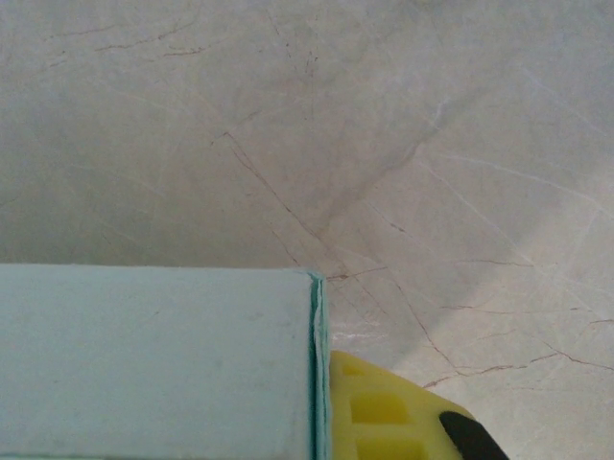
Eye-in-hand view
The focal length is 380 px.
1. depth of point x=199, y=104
~4.3 inches.
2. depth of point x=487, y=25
~4.1 inches.
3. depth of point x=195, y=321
~2.8 inches.
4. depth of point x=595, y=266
~4.8 inches.
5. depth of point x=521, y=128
~4.4 inches.
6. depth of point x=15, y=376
~2.4 inches.
